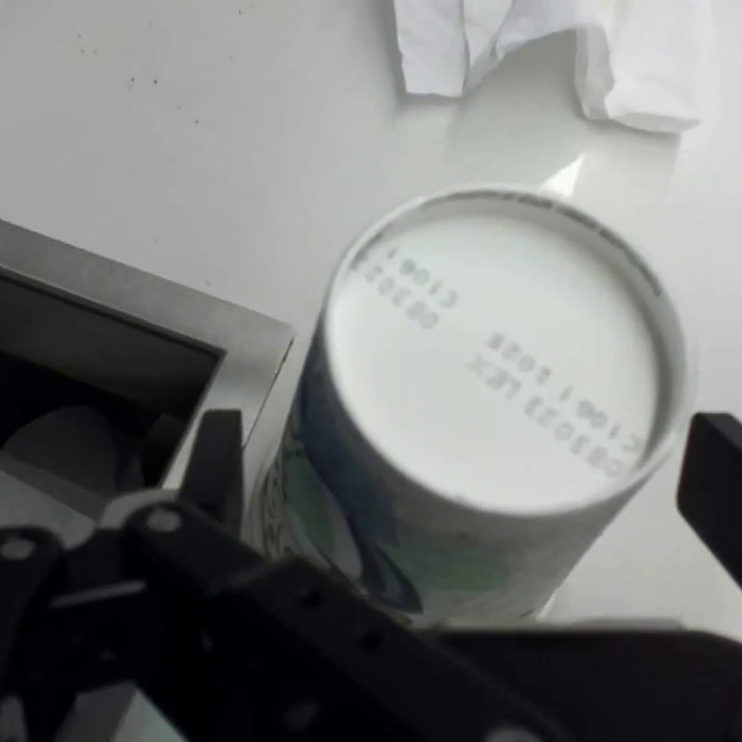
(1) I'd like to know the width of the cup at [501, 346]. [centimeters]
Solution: 5.7 cm
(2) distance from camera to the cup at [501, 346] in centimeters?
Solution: 13.0 cm
